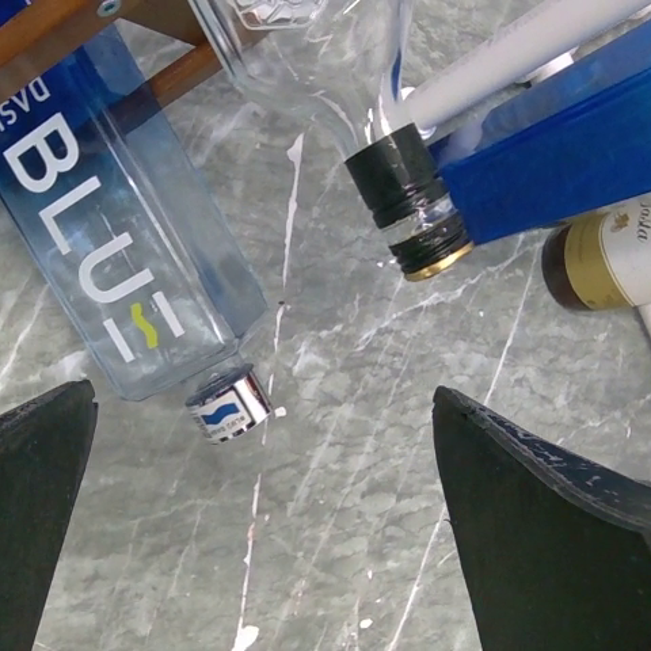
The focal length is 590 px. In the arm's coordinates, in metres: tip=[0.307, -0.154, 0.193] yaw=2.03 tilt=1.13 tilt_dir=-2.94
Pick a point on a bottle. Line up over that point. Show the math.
Bottle: at (98, 183)
Where the gripper would land: (107, 414)
Error right in the image ≈ -0.031 m
Error up in the image ≈ 0.080 m
Image right, in the arm's axes = (cos(yaw), sin(yaw)) = (cos(2.03), sin(2.03)) = (-0.443, 0.896)
Image up, in the arm's axes = (-sin(yaw), cos(yaw)) = (-0.896, -0.443)
Move = error right × image right + error up × image up = -0.031 × (-0.443, 0.896) + 0.080 × (-0.896, -0.443) = (-0.058, -0.063) m
Goal = tip + move = (0.307, -0.154) + (-0.058, -0.063) = (0.249, -0.217) m
Distance to move = √((-0.058)² + (-0.063)²) = 0.086 m
Already lined up (within 0.02 m)? 0.086 ≥ 0.02, so no
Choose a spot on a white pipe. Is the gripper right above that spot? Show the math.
White pipe: at (513, 64)
Where the gripper would land: (107, 414)
Error right in the image ≈ 0.154 m
Error up in the image ≈ 0.171 m
Image right, in the arm's axes = (cos(yaw), sin(yaw)) = (cos(2.03), sin(2.03)) = (-0.443, 0.896)
Image up, in the arm's axes = (-sin(yaw), cos(yaw)) = (-0.896, -0.443)
Move = error right × image right + error up × image up = 0.154 × (-0.443, 0.896) + 0.171 × (-0.896, -0.443) = (-0.221, 0.062) m
Goal = tip + move = (0.307, -0.154) + (-0.221, 0.062) = (0.086, -0.092) m
Distance to move = √((-0.221)² + 0.062²) = 0.230 m
Lined up (within 0.02 m)? 0.230 ≥ 0.02, so no
